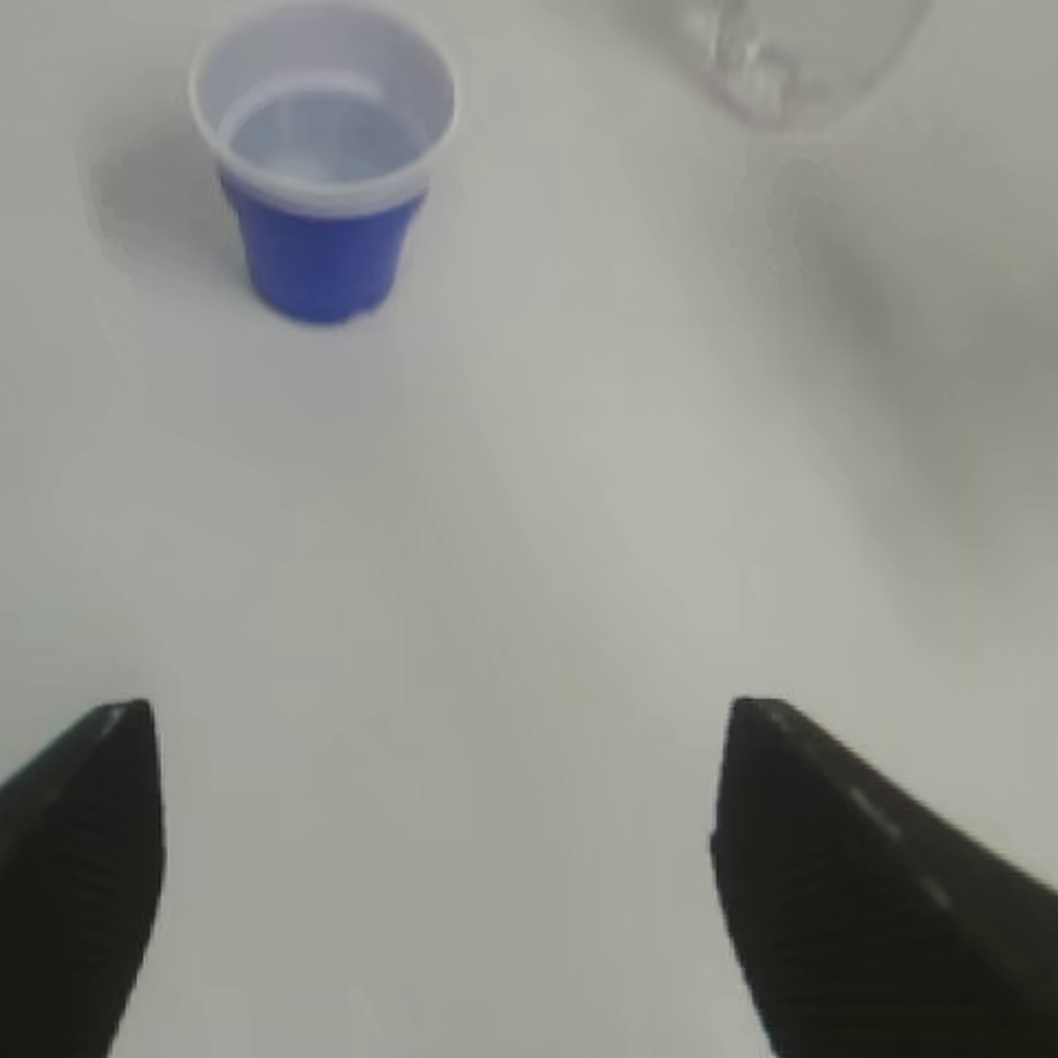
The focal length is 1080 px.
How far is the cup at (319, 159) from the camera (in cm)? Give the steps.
Real size ≈ 7.0 cm
Endpoints: (225, 193), (456, 111)
Size in pixels = sqrt((456 - 225)^2 + (193 - 111)^2) = 245 px
Depth = focal length * real size / size in pixels = 1080 * 7.0 / 245 = 30.9 cm
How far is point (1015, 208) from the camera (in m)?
0.42
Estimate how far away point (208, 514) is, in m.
0.34
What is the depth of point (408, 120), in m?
0.33
